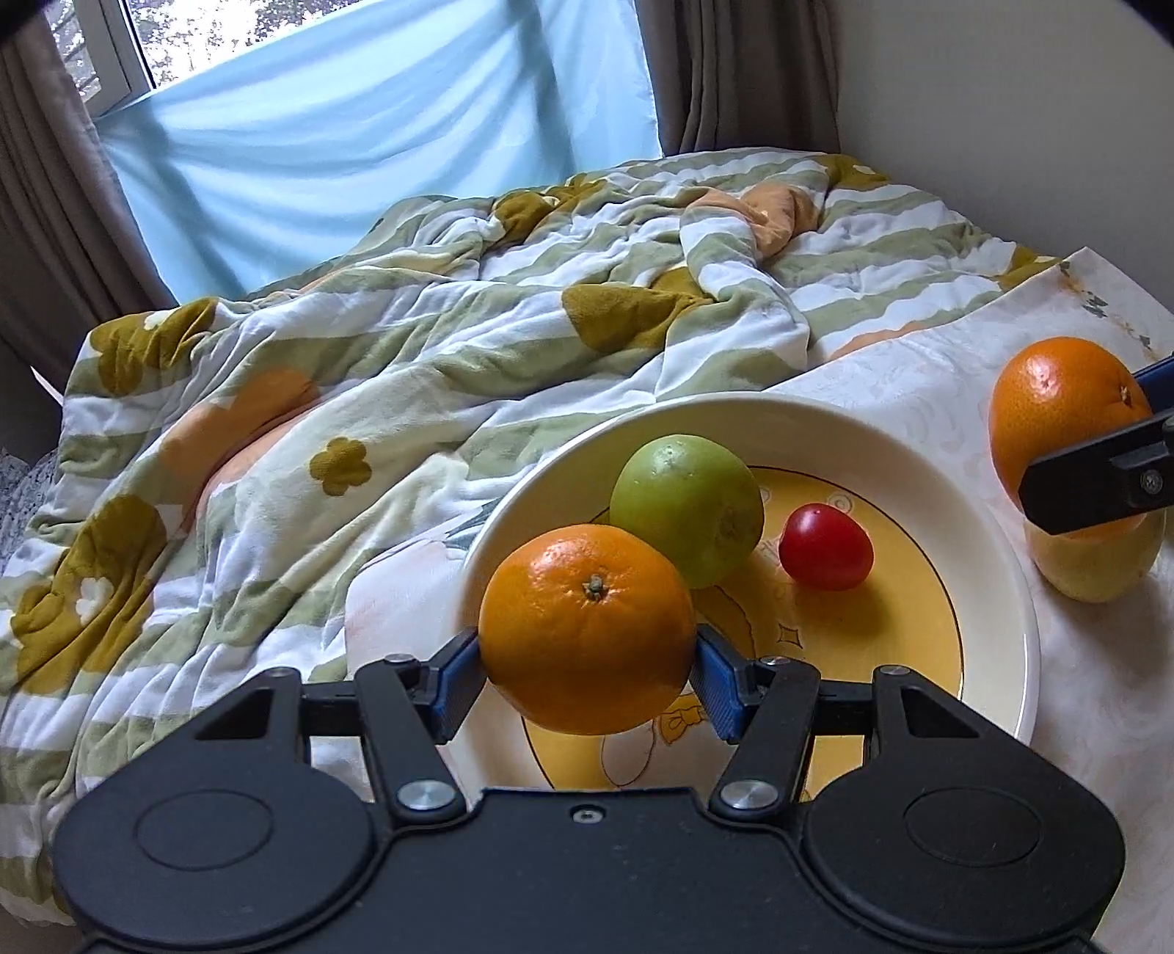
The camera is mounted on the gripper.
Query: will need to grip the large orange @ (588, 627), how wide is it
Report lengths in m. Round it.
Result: The real width of the large orange @ (588, 627) is roughly 0.05 m.
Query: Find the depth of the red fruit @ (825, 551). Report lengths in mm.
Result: Seen from the camera, the red fruit @ (825, 551) lies at a depth of 168 mm.
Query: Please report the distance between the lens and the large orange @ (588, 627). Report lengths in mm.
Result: The depth of the large orange @ (588, 627) is 116 mm.
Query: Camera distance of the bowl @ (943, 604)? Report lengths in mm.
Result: The camera is separated from the bowl @ (943, 604) by 165 mm.
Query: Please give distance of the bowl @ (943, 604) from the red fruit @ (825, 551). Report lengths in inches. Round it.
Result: The actual distance between the bowl @ (943, 604) and the red fruit @ (825, 551) is close to 2 in.
